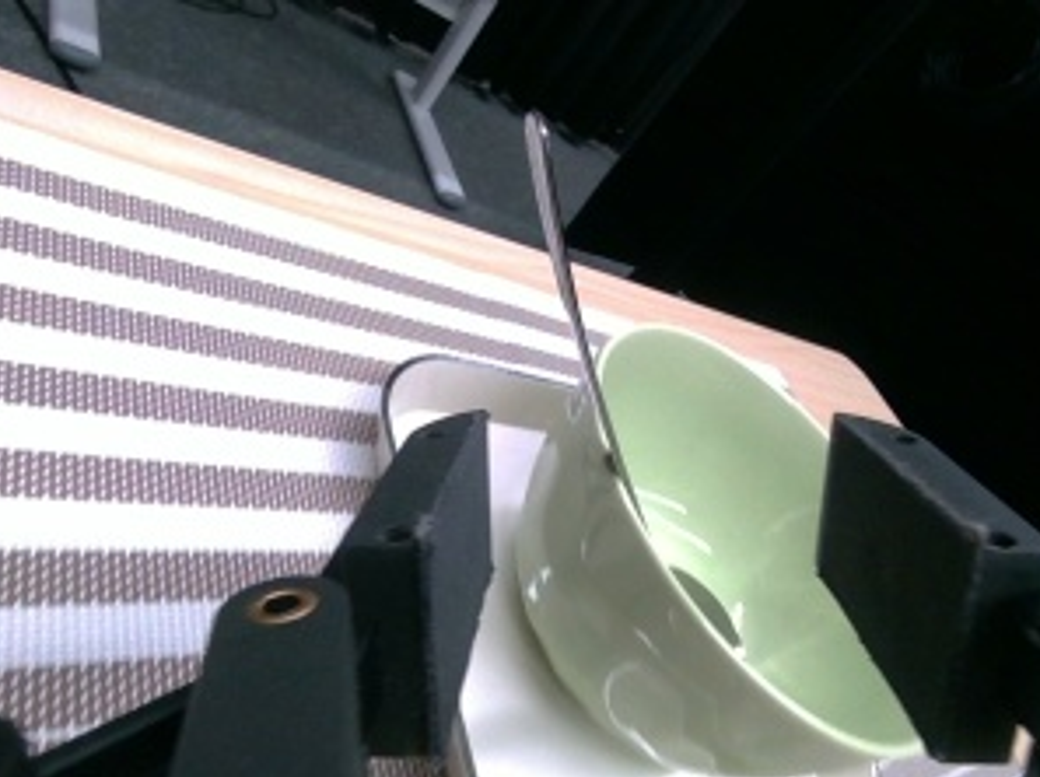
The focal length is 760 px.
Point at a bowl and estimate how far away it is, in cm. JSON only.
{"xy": [709, 656], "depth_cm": 14.4}
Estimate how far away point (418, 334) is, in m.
0.255
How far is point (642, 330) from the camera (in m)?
0.202
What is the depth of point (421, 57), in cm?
222.3
